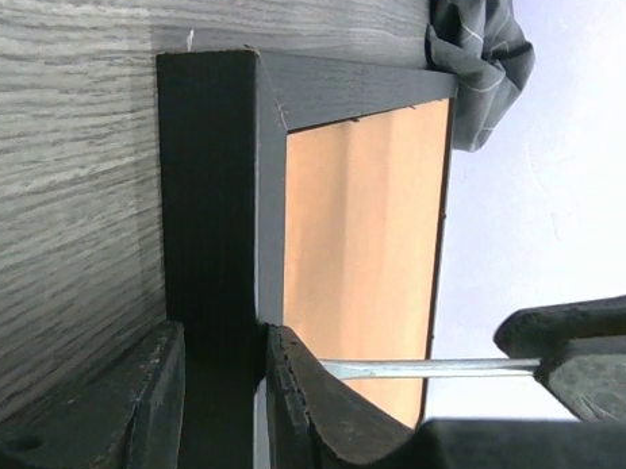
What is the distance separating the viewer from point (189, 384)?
0.484ft

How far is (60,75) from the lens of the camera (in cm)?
10.2

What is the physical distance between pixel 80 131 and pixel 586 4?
714 millimetres

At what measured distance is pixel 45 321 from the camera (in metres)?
0.10

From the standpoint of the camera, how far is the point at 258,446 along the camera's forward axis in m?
0.15

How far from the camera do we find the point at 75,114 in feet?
0.35

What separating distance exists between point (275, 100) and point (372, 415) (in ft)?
0.28

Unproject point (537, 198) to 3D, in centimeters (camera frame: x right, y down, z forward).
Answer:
(26.7, -4.3, 75.3)

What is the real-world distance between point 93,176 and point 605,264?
74.7 cm

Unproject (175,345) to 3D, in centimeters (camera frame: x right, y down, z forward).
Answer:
(-3.0, 2.4, 12.3)

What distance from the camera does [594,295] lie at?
761 mm

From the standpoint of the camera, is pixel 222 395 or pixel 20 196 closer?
pixel 20 196

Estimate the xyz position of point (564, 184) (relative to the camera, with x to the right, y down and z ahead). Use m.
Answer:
(0.293, -0.058, 0.741)

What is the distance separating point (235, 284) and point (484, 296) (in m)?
0.70

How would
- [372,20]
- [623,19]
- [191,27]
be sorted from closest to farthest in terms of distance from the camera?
[191,27] → [372,20] → [623,19]

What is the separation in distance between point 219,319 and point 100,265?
36 millimetres

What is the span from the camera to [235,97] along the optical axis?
0.13m

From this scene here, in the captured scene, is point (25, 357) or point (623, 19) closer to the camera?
point (25, 357)

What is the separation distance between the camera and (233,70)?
0.13 metres

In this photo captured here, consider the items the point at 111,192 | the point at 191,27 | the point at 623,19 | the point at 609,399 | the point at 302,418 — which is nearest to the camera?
the point at 302,418

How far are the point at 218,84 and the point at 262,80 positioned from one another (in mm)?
10

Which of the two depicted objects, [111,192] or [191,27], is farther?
[191,27]

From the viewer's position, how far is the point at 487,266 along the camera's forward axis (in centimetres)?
78.9
